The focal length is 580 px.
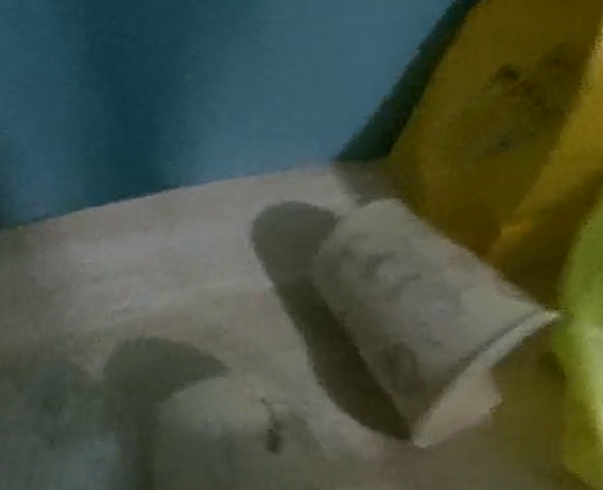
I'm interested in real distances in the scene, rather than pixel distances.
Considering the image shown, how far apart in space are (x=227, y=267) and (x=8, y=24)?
5.79 inches

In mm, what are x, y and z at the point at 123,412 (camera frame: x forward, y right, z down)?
(211, -70, 62)

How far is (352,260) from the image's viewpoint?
0.22 m

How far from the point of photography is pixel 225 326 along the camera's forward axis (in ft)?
0.80

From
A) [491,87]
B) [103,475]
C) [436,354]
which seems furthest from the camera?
[491,87]

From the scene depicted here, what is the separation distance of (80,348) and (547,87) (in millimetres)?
217

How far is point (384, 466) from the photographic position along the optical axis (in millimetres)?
214

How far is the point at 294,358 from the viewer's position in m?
0.24

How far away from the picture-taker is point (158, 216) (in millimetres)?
276

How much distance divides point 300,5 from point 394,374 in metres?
0.15

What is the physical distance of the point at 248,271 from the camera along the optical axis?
26.4 centimetres

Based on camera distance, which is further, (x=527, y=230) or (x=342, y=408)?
(x=527, y=230)

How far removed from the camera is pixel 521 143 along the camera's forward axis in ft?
0.77

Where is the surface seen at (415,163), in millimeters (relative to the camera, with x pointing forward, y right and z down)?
(303, 59, -45)

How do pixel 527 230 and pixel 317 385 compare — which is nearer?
pixel 317 385

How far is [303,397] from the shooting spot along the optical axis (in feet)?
0.75

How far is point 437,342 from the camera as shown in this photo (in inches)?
7.40

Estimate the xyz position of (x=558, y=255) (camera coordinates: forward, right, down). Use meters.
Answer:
(0.286, 0.135, 0.001)

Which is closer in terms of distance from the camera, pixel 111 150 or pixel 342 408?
pixel 342 408

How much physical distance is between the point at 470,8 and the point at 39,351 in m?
0.23

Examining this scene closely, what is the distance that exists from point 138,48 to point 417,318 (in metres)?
0.16

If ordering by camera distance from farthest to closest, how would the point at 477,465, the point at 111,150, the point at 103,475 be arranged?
the point at 111,150, the point at 477,465, the point at 103,475

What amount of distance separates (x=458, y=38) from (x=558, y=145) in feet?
0.24
